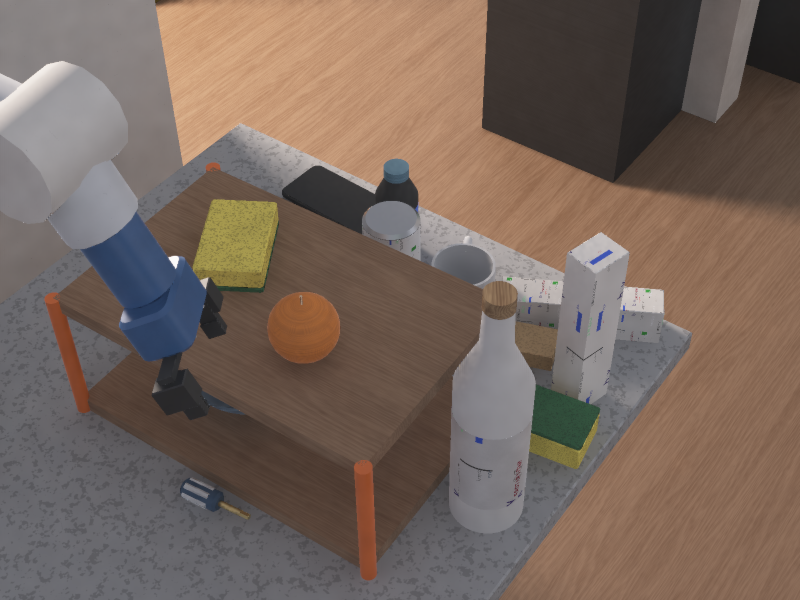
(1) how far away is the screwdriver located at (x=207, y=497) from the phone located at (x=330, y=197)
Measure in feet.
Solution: The 3D distance between the phone located at (x=330, y=197) and the screwdriver located at (x=207, y=497) comes to 1.6 ft.
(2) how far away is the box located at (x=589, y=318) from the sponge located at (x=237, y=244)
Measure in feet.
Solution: The 3D distance between the sponge located at (x=237, y=244) and the box located at (x=589, y=318) comes to 1.2 ft.
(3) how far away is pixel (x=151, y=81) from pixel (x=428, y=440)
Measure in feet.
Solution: The 3D distance between pixel (x=428, y=440) and pixel (x=151, y=81) comes to 2.5 ft.
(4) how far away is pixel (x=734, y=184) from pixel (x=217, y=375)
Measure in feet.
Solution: The 3D distance between pixel (x=217, y=375) and pixel (x=734, y=184) comes to 5.5 ft.
